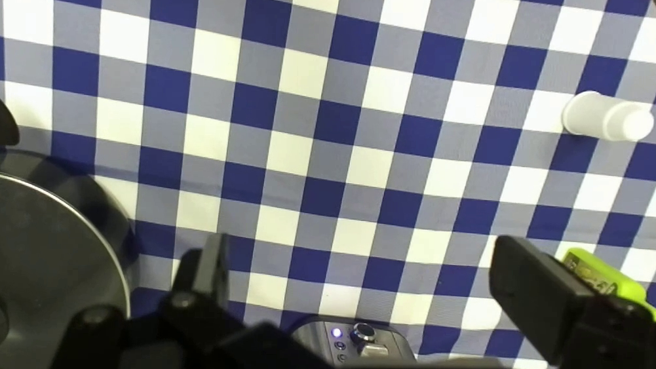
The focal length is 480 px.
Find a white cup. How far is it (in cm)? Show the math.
Position in the image: (601, 117)
Edges: (603, 139), (611, 97)
Apparent size = √((611 − 603)² + (139 − 97)²) = 43 px
Actual size ≈ 4.0 cm
Distance = focal length × actual size ÷ apparent size = 480 × 4.0 ÷ 43 = 44.7 cm
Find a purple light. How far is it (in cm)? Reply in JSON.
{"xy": [337, 333], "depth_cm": 52.3}
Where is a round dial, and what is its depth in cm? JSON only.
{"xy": [364, 331], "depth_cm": 51.5}
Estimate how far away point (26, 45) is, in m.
0.454
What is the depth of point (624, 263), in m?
0.562
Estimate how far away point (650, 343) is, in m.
0.104
